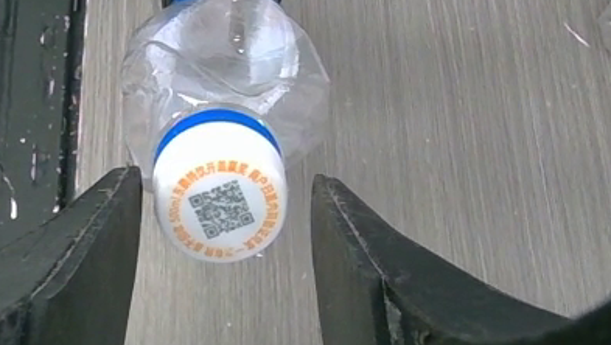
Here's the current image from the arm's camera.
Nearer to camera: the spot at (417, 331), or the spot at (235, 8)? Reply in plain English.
The spot at (417, 331), it seems.

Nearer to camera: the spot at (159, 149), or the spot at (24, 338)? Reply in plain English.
The spot at (24, 338), it seems.

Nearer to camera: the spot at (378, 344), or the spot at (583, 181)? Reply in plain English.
The spot at (378, 344), it seems.

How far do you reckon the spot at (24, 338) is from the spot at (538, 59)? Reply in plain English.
Straight line: 506mm.

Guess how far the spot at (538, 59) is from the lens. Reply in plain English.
Close to 519mm.

